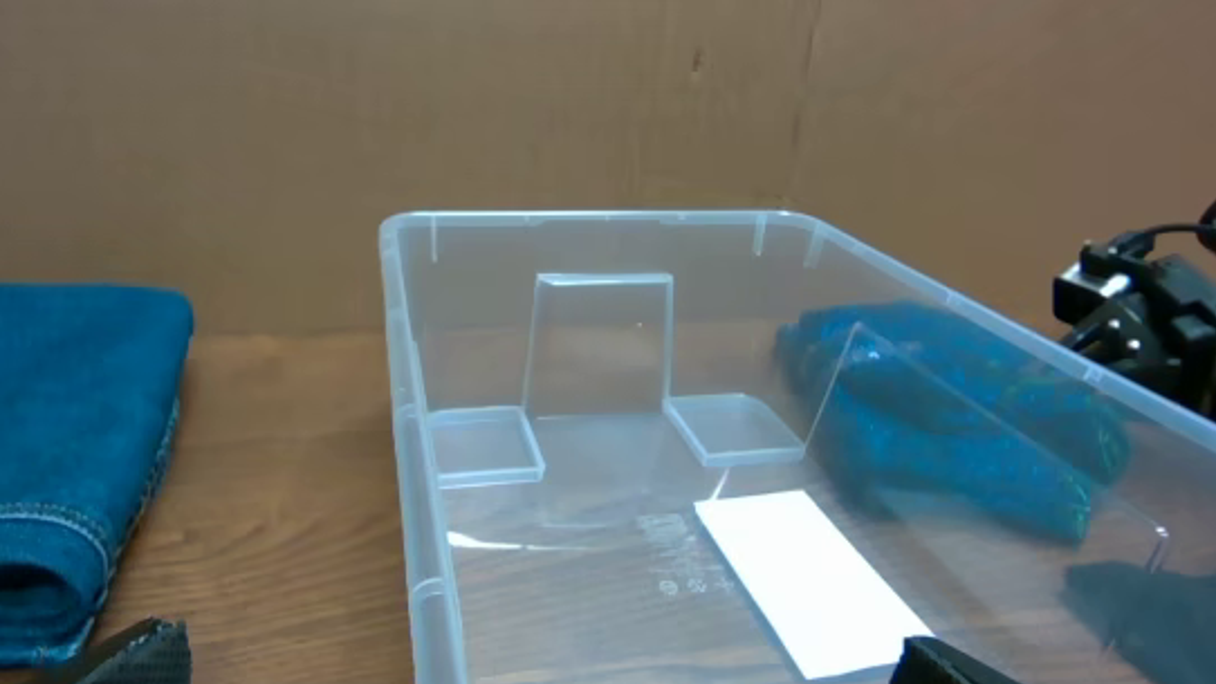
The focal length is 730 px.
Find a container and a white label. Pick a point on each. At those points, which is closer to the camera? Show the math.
Container: at (656, 362), depth ≈ 48.6 cm
White label: at (840, 617), depth ≈ 34.1 cm
Comparison: 34.1 < 48.6
Closer: white label
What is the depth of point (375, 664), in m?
0.307
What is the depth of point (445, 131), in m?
0.551
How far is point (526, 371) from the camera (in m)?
0.470
